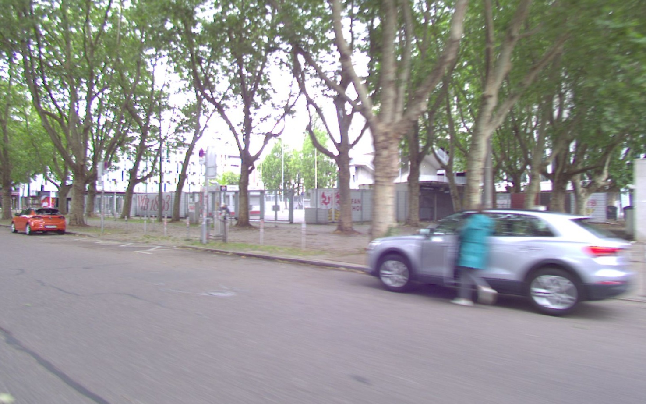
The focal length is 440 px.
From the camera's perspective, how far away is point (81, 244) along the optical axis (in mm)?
17919

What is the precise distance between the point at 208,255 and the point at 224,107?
65.2 ft

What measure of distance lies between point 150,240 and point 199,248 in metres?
5.68

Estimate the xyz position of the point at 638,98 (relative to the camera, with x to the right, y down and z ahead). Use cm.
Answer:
(1410, -452, 1984)

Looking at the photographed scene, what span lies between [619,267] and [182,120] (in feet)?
139

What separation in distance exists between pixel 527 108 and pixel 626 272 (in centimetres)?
4164

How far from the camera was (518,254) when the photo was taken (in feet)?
22.5

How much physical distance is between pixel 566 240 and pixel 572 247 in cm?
17

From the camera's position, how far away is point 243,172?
27370 mm

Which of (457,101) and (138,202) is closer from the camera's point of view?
(457,101)

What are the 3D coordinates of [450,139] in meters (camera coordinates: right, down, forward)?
(9.82, -4.74, 34.03)

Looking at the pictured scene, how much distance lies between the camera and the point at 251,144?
27.5 metres

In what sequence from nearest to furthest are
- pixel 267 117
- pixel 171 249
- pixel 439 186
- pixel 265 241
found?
pixel 171 249 → pixel 265 241 → pixel 267 117 → pixel 439 186

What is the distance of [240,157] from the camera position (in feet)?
89.0

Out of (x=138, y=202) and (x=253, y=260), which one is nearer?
(x=253, y=260)

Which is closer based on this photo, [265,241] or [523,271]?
[523,271]

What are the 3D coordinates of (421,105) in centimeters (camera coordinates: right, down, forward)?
(264, -253, 1179)

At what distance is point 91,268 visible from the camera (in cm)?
1054

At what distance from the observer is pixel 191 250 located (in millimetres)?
15730

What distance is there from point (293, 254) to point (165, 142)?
32960 millimetres

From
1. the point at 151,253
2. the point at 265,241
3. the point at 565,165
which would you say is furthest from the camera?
the point at 565,165

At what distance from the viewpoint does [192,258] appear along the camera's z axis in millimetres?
13351

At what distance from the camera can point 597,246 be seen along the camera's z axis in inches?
247
